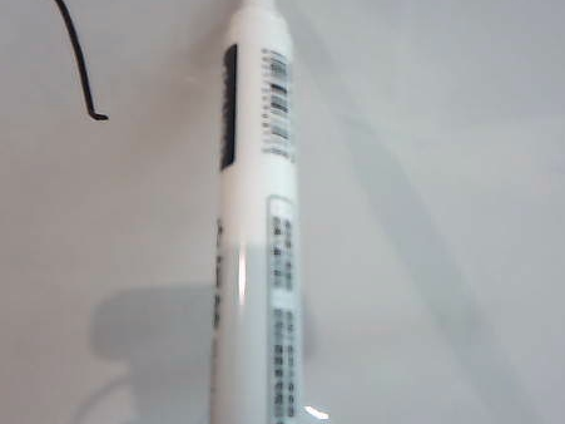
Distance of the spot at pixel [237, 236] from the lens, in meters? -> The depth is 0.109 m.
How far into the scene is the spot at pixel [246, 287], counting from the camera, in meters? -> Estimated at 0.105 m.
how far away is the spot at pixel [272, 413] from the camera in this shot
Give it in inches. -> Maybe 3.8 in.
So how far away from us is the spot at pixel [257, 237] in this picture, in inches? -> It's about 4.3 in away.
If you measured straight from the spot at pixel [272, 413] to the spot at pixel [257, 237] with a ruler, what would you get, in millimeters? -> Around 33 mm, point to point.
